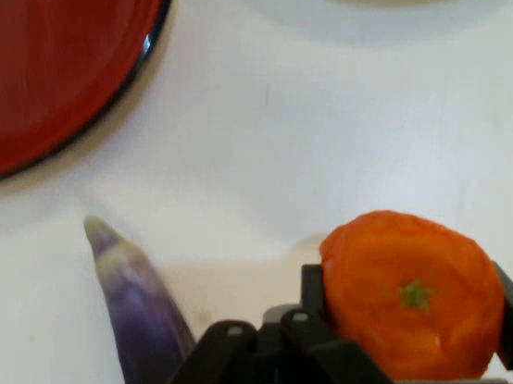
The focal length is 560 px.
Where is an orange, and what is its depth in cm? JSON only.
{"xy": [413, 291], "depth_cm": 15.1}
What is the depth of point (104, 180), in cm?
29.4
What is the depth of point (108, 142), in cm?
29.5
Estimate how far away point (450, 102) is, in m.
0.294
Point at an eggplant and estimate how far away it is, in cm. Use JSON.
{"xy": [139, 315], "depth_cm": 25.6}
